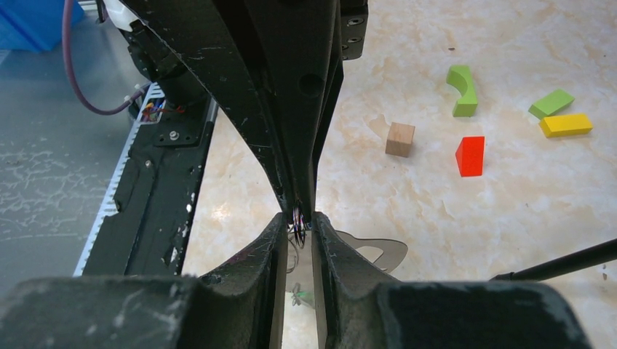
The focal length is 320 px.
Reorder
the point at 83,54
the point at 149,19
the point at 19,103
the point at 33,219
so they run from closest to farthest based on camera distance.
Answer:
the point at 149,19, the point at 33,219, the point at 19,103, the point at 83,54

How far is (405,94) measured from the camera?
1.526 ft

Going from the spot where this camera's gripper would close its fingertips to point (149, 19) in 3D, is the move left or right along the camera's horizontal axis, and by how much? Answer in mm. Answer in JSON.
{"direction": "left", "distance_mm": 35}

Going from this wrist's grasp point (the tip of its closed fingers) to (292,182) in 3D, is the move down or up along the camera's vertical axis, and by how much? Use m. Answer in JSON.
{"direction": "up", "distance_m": 0.018}

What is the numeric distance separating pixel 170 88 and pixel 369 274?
0.46 m

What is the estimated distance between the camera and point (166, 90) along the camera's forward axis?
0.46m

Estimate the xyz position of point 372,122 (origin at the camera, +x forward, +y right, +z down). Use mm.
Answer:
(445, 91, -77)

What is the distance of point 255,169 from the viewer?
16.77 inches

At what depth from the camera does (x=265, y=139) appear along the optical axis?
0.12m

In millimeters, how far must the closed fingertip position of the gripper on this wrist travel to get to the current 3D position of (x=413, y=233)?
244

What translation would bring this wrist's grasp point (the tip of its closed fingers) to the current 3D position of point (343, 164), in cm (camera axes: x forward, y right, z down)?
(26.5, 4.9, -3.6)

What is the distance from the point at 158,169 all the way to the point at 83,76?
298 millimetres

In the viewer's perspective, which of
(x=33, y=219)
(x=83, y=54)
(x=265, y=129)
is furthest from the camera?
(x=83, y=54)

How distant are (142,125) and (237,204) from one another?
0.22 metres

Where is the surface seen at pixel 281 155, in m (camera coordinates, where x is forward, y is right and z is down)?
(0.122, -0.011, -0.008)

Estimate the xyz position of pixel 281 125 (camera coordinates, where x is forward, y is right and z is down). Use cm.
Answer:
(11.4, -1.0, -1.9)

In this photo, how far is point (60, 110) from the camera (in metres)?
0.53

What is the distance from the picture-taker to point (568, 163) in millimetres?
378

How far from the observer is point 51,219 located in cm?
41.3

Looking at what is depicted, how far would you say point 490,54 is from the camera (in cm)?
48.9

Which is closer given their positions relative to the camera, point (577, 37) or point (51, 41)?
point (577, 37)

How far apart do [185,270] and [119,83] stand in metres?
0.38

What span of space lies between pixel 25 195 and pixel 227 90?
19.92 inches

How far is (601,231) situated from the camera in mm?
333

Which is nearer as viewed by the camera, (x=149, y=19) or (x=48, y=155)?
(x=149, y=19)

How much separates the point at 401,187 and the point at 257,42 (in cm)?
33.0

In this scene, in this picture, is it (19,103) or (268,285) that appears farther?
(19,103)
